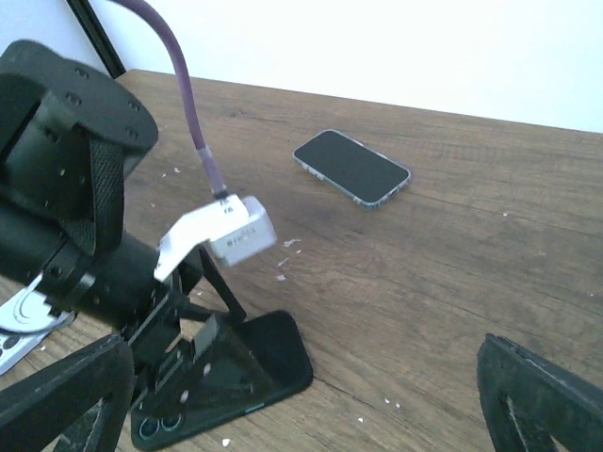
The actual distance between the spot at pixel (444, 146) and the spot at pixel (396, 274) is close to 20.5 cm.
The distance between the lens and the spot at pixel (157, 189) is 51.1 cm.
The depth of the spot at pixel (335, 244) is 39.1 cm.
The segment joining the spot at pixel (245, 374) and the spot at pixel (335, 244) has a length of 18.6 cm.
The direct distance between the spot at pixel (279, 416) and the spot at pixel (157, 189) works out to 35.1 cm.
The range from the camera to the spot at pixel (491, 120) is 48.1 cm.
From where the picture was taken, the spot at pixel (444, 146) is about 46.4 cm away.
